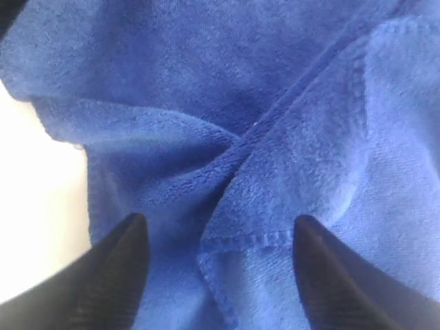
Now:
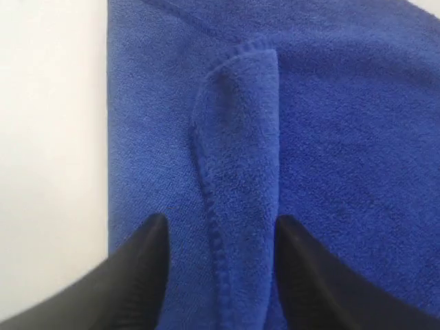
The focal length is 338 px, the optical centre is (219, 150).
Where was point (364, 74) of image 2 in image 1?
out of view
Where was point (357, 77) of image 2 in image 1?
out of view
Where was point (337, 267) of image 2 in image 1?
on the gripper
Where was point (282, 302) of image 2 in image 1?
on the gripper
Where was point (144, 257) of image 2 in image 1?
on the gripper
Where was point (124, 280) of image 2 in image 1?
on the gripper
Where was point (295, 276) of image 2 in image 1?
on the gripper
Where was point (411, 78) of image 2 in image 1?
out of view
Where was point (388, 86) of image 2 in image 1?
out of view
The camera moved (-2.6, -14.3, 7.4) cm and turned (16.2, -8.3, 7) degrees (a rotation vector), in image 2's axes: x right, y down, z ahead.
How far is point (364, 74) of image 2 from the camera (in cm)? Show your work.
Same point in image 1: out of view, so can't triangulate
Estimated depth ≈ 17.2 cm
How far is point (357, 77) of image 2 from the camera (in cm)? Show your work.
Same point in image 1: out of view, so can't triangulate
Estimated depth ≈ 17.2 cm
